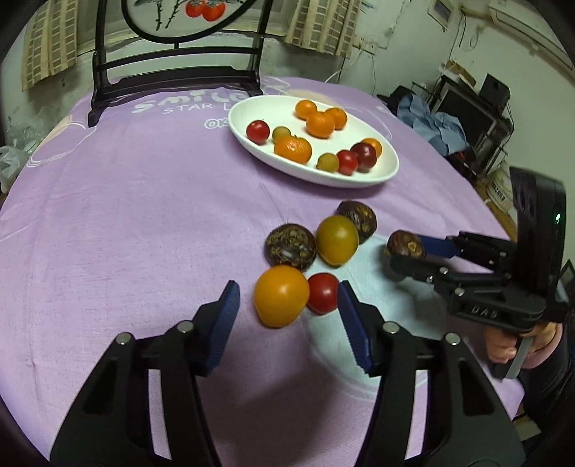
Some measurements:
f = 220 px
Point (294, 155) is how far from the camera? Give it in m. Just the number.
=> 0.225
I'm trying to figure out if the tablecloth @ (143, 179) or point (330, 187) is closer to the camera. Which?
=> tablecloth @ (143, 179)
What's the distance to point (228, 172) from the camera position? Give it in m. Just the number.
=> 0.225
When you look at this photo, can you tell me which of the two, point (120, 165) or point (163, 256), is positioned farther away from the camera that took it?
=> point (120, 165)
